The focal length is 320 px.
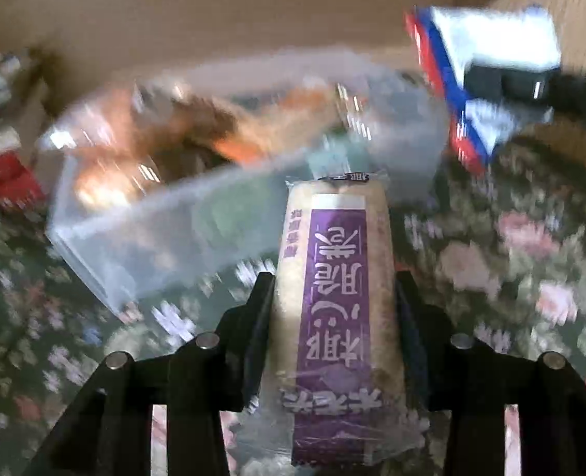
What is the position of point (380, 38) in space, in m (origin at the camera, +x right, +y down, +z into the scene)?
(0.104, -0.248, 0.331)

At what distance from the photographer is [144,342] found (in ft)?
0.54

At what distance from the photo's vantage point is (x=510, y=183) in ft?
0.79

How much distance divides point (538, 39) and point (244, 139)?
0.571ft

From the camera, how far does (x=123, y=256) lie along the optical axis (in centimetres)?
14.8

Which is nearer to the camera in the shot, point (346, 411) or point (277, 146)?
point (346, 411)

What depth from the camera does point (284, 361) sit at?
9.5cm

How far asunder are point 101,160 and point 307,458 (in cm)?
16.1

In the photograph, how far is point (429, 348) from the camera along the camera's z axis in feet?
0.25

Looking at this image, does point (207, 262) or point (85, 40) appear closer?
point (207, 262)

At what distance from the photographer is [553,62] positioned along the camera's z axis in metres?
0.10

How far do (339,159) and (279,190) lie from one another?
0.04 m

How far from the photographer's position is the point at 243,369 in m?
0.08

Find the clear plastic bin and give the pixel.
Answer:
(171, 222)

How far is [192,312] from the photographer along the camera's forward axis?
0.18m

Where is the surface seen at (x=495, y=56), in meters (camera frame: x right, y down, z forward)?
(0.090, -0.081, 0.106)

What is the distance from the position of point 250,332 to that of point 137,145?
113mm

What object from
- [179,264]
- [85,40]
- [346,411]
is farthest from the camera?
[85,40]

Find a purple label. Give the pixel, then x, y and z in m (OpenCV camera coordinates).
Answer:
(336, 305), at (0.014, 0.022, 0.102)
